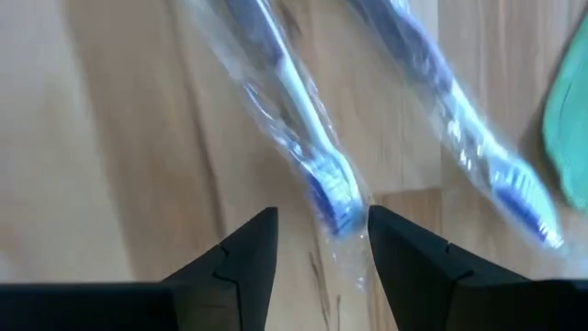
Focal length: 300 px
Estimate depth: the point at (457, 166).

10.5 centimeters

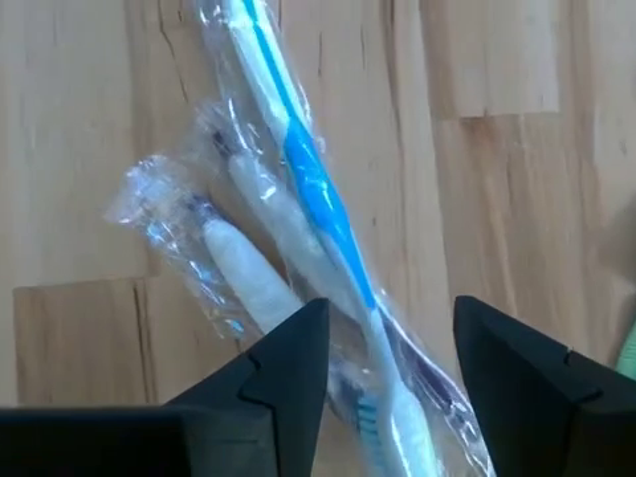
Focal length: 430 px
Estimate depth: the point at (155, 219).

13.0 centimeters

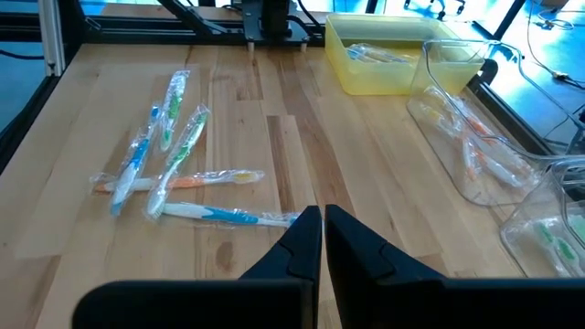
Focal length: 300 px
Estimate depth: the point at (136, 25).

55.7 centimeters

